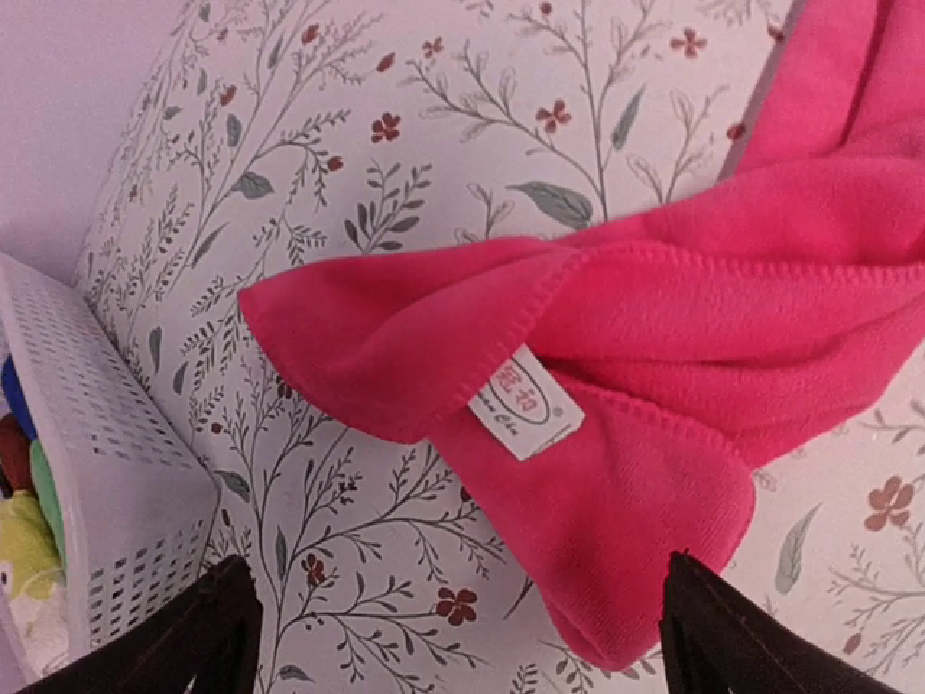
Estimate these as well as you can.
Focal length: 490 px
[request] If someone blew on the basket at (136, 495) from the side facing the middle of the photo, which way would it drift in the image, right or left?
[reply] left
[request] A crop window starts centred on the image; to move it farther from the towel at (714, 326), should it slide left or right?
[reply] left
